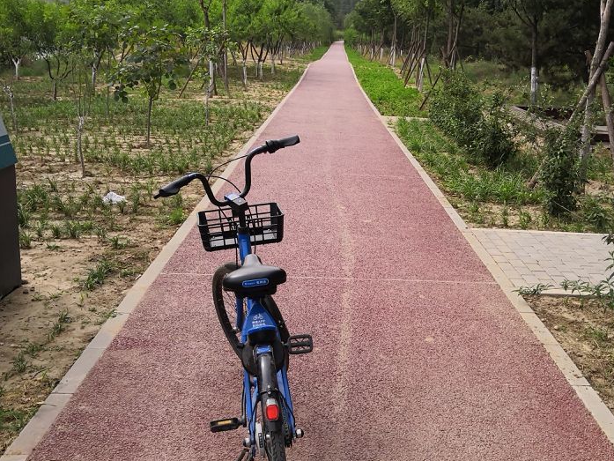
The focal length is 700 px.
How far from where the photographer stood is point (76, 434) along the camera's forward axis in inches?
142

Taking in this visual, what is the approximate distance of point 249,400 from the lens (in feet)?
10.0

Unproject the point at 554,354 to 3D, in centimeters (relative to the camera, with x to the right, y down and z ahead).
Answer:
(163, 82, 453)

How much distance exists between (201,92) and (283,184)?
16434mm

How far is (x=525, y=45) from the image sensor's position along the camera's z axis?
2475cm

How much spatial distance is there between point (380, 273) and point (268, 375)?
3.45 m

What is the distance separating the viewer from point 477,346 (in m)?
4.67

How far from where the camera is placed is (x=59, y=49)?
67.9 feet

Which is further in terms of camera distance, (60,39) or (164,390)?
(60,39)

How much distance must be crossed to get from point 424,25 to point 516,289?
25.7 metres

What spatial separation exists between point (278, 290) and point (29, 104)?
16291 mm

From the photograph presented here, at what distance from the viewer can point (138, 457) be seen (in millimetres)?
3409

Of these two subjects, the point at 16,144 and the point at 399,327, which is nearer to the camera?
the point at 399,327

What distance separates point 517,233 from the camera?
24.4ft

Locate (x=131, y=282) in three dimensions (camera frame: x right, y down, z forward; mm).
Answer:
(-1400, 419, 5798)

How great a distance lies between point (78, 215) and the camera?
7836 millimetres

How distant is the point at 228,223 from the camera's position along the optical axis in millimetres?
3595

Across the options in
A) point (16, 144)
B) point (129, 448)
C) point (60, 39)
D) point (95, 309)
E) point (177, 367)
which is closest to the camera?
point (129, 448)

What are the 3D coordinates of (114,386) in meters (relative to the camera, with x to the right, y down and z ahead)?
(-1.08, 0.88, 4.08)

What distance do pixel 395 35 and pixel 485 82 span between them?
114 ft

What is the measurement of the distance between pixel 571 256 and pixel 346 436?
3934 millimetres

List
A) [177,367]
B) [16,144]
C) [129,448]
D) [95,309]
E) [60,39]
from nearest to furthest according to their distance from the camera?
[129,448], [177,367], [95,309], [16,144], [60,39]

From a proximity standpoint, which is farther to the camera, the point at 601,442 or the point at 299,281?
the point at 299,281
